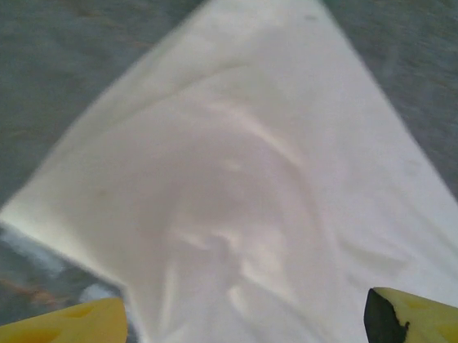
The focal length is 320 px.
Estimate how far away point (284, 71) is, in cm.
16.5
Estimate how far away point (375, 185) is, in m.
0.187
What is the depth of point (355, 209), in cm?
18.5
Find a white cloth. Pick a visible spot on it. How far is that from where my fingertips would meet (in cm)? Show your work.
Where the fingertips would meet: at (244, 305), depth ≈ 9.4 cm
White cloth: at (245, 183), depth ≈ 16.7 cm
Ahead = object depth - fingertip depth = 16.7 - 9.4 = 7.3 cm
Right of the fingertips ≈ 0.2 cm
Down from the fingertips ≈ -3.6 cm
Straight-line distance = √(ahead² + right² + down²) = √(7.3² + 0.2² + (-3.6)²) = 8.1 cm
